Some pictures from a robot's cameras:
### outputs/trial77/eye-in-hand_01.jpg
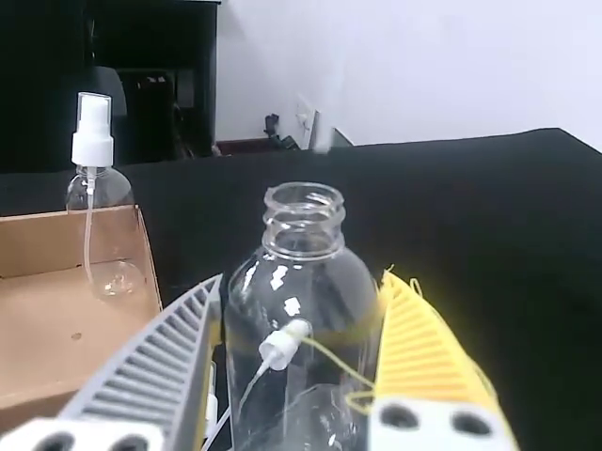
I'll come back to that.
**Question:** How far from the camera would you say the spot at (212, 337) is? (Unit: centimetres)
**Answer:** Looking through the camera, the spot at (212, 337) is about 11 cm away.

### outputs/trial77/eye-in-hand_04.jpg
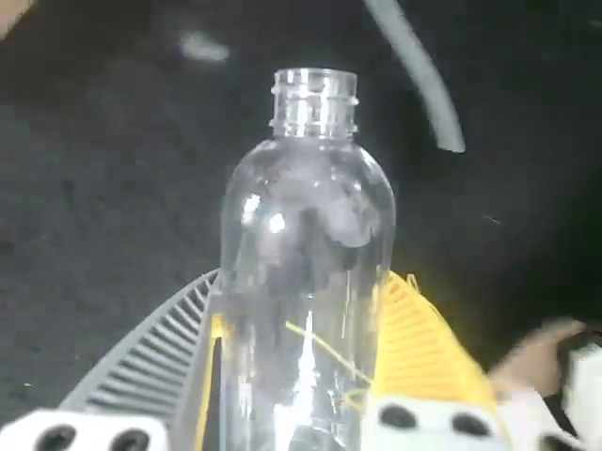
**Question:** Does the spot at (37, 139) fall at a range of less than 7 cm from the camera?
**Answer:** no

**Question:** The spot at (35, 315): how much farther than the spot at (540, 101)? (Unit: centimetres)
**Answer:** The camera's distance to the spot at (35, 315) is greater than its distance to the spot at (540, 101) by 5 cm.

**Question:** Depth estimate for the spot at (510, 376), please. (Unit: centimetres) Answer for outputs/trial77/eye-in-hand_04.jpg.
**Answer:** From the lens, the spot at (510, 376) is about 18 cm away.

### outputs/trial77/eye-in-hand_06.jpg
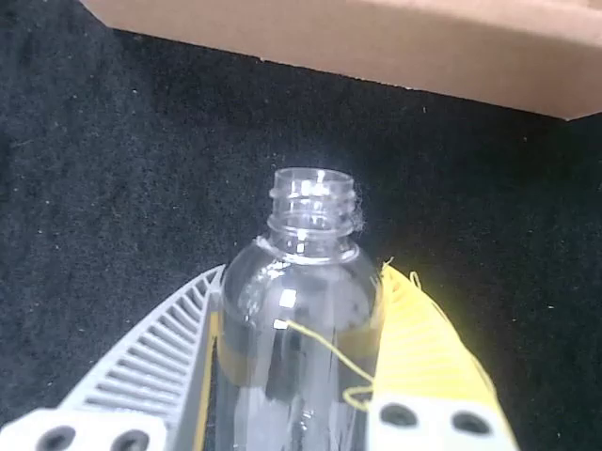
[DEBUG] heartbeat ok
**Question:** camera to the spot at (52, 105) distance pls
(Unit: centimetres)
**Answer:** The spot at (52, 105) is at a depth of 16 cm.

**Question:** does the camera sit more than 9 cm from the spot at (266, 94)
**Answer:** yes

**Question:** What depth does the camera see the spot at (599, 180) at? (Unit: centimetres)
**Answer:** Along the camera's viewing axis, the spot at (599, 180) is 15 cm out.

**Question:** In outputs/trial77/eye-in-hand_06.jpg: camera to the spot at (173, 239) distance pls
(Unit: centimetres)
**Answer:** The spot at (173, 239) has a depth from the camera of 15 cm.

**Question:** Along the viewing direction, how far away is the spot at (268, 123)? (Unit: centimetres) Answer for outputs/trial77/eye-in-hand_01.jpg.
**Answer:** The camera depth at the spot at (268, 123) is 204 cm.

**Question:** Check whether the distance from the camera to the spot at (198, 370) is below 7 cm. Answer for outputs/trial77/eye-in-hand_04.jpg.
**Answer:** no

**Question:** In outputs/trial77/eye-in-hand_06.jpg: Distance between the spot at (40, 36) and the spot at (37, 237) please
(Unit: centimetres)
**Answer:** The segment joining the spot at (40, 36) and the spot at (37, 237) has a length of 7 cm.

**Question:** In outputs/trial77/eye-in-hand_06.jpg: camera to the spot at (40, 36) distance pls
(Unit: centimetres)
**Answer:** The depth of the spot at (40, 36) is 16 cm.

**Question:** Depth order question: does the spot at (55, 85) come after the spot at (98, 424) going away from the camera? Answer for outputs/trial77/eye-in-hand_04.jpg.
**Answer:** yes

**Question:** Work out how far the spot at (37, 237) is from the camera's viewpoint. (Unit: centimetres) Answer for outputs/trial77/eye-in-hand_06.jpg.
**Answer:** The range from the camera to the spot at (37, 237) is 15 cm.

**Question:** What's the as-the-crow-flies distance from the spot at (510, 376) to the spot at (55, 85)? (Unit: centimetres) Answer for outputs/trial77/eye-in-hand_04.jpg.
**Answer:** Measured in 3D, the distance from the spot at (510, 376) to the spot at (55, 85) is 22 cm.

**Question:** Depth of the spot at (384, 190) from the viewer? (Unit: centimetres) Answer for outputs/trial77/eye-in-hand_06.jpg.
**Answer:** The spot at (384, 190) is at a depth of 15 cm.

